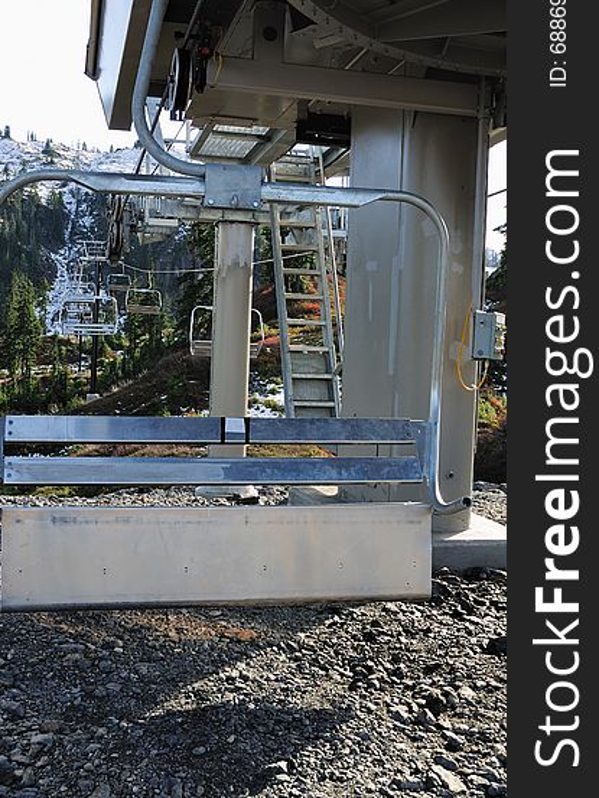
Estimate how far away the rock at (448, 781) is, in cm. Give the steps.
Opposite edges: (432, 765), (466, 791)
Physical span ≈ 14.6 cm
Span in the image = √((466 − 432)² + (791 − 765)²) = 43 px
Focal length ≈ 870 px
Depth = focal length × physical span / span in the image = 870 × 14.6 / 43 = 295.4 cm
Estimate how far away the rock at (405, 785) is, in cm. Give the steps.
Opposite edges: (391, 783), (422, 785)
Physical span ≈ 10.3 cm
Span in the image = √((422 − 391)² + (785 − 783)²) = 31 px
Depth = focal length × physical span / span in the image = 870 × 10.3 / 31 = 289.1 cm
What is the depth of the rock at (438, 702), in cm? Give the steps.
Opposite edges: (436, 691), (436, 716)
Physical span ≈ 10.7 cm
Span in the image = 716 − 691 = 25 px
Depth = focal length × physical span / span in the image = 870 × 10.7 / 25 = 372.4 cm
